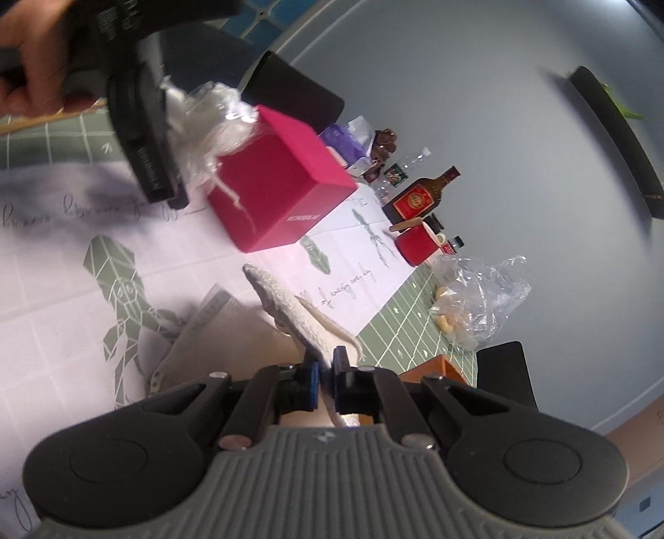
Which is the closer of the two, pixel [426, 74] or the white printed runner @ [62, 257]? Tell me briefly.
It's the white printed runner @ [62, 257].
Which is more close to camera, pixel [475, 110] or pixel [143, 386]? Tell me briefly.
That would be pixel [143, 386].
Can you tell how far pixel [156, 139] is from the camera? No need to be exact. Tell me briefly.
Depth: 13 centimetres.
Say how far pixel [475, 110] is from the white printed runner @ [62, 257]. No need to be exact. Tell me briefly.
Roughly 111 centimetres in a straight line.
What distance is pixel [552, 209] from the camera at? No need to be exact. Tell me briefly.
It's 81 centimetres away.
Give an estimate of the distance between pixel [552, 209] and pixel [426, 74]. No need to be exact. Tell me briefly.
Approximately 63 centimetres.
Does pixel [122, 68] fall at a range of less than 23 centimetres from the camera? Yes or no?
yes
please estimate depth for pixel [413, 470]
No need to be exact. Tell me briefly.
4 centimetres or so.
